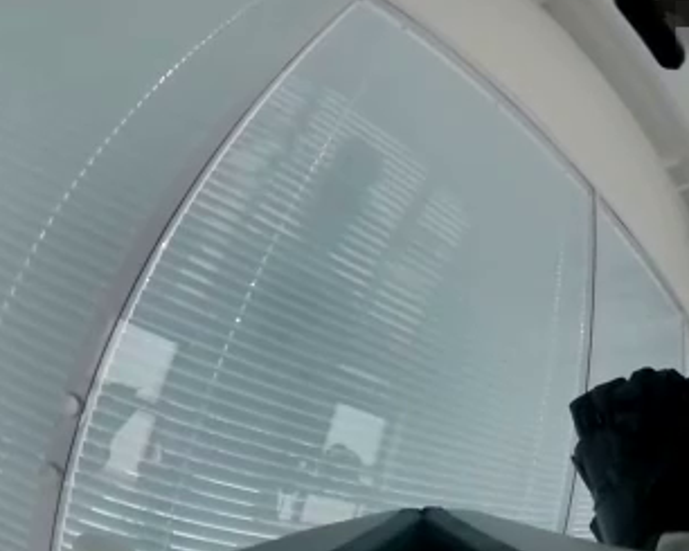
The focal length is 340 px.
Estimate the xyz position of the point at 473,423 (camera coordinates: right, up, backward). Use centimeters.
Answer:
(26.4, -30.6, -62.1)

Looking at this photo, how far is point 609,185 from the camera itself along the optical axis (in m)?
1.224

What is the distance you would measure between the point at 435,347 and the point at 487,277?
23.8 cm

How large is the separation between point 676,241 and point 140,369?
2.624m

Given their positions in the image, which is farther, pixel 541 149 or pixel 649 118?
pixel 649 118

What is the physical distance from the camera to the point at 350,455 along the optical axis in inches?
20.27

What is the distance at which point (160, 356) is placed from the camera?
47.0 centimetres

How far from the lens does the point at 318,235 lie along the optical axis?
0.626 meters

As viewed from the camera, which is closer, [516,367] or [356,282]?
[356,282]

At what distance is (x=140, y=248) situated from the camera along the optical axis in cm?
50.9

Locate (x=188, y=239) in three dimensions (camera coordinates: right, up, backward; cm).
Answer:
(-24.4, 6.1, -54.1)

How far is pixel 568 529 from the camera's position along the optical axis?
24.17 inches

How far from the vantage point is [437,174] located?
79.5 cm

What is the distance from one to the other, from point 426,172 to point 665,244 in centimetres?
171.3

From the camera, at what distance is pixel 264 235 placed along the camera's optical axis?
1.936 feet

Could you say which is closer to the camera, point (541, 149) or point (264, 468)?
point (264, 468)

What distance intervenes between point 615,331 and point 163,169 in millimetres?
1337

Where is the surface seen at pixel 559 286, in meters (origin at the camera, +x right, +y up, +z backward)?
(0.619, -0.009, -0.869)

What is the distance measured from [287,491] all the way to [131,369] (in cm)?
28.9

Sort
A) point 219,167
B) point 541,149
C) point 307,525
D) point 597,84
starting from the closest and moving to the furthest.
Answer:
point 307,525 → point 219,167 → point 541,149 → point 597,84

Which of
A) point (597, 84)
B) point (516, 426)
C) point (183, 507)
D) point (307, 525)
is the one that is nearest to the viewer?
point (183, 507)

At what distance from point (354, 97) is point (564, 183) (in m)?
0.785

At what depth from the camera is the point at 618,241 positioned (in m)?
1.119
